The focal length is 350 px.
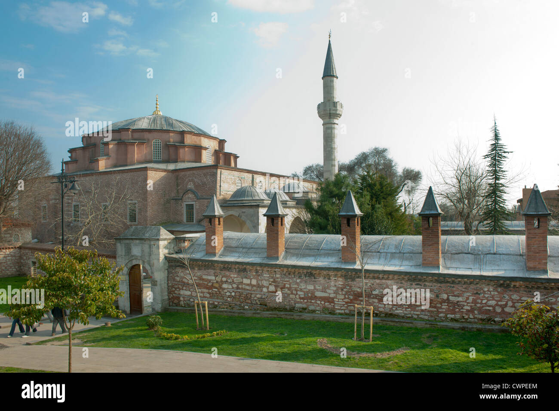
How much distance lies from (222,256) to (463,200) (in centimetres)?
1548

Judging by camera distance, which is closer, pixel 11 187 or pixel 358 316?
pixel 358 316

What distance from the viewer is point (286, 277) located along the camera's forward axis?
433 inches

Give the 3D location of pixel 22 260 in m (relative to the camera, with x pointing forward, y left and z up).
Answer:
(23.38, 17.16, -3.66)

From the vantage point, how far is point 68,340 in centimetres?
1056

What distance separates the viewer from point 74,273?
22.2 ft

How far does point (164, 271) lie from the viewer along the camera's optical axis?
13.0 m

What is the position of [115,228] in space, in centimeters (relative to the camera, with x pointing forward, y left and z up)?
(2536, 1187, -170)

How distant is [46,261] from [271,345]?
16.8 feet

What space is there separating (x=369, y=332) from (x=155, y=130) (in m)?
25.4

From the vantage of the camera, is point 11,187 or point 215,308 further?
point 11,187

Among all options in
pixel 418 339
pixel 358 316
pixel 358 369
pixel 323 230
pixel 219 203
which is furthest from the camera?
pixel 219 203

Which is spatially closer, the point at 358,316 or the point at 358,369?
the point at 358,369

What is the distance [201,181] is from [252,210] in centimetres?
496

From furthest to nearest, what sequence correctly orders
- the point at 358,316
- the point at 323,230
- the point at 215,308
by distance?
the point at 323,230, the point at 215,308, the point at 358,316

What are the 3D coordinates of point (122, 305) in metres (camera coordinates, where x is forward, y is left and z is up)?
(13.35, 5.97, -3.82)

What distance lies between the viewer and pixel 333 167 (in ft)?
84.1

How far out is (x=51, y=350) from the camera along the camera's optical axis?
9.41 meters

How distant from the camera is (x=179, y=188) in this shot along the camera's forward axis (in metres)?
25.8

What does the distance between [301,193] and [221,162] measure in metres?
7.85

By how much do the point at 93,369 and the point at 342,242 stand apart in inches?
281

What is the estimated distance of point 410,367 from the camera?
6.75 metres

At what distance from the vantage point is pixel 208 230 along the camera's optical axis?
502 inches
